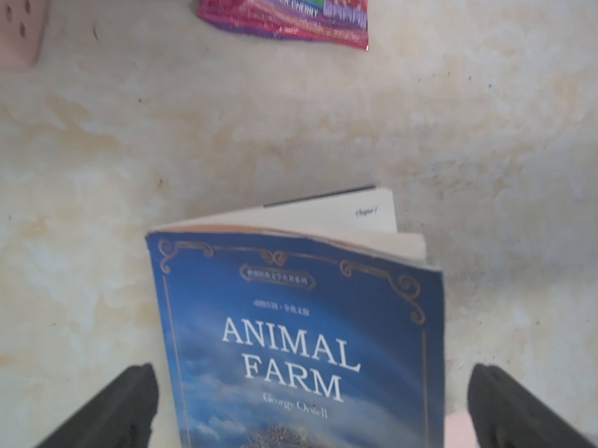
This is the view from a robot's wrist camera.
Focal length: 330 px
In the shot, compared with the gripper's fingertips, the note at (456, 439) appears lower.
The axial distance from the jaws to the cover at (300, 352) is 0.04 m.
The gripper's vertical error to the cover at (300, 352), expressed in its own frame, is 0.04 m down.
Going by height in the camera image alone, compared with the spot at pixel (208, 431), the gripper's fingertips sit higher.
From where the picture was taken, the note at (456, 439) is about 0.26 m away.
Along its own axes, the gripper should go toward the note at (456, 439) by 0.12 m to the right and 0.20 m down.
